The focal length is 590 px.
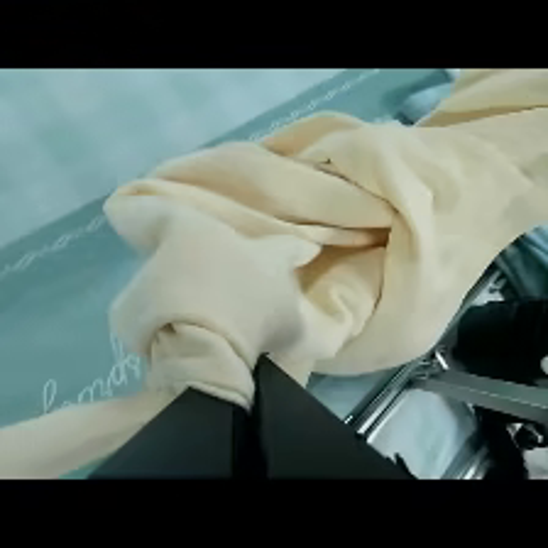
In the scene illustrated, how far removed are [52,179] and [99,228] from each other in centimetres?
6.4

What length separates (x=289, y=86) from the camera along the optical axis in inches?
27.78

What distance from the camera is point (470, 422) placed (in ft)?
2.227

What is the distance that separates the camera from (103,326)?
489 mm

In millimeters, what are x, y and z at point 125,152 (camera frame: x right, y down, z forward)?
(-125, -127, 569)

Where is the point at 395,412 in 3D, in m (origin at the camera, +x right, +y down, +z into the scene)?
(0.150, 0.138, 0.630)

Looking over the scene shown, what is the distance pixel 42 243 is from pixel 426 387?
41.4cm

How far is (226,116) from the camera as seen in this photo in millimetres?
645

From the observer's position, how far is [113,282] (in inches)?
19.72

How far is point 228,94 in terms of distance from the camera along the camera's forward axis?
657 millimetres

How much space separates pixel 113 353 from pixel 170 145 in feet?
0.741

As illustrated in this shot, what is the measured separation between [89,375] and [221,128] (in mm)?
302

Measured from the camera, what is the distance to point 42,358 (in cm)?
46.2

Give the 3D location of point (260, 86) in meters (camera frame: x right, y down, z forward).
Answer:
(0.006, -0.229, 0.683)

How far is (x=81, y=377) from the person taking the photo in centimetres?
46.8

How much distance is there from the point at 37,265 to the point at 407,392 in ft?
1.326

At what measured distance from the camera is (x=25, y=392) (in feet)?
1.468

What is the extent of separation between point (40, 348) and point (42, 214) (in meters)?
0.120
